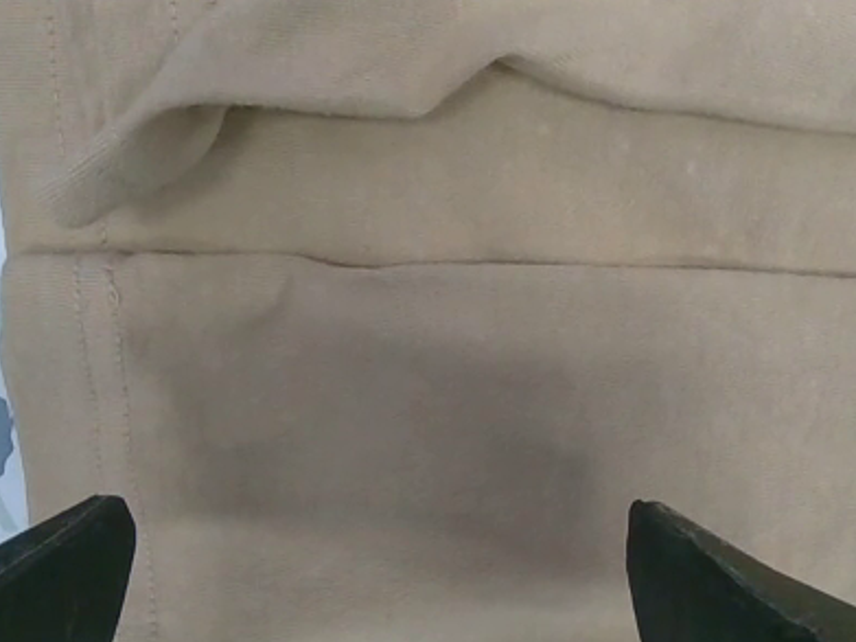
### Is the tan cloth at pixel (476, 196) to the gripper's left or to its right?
Right.

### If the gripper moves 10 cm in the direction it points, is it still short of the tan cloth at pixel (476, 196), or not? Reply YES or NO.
NO.

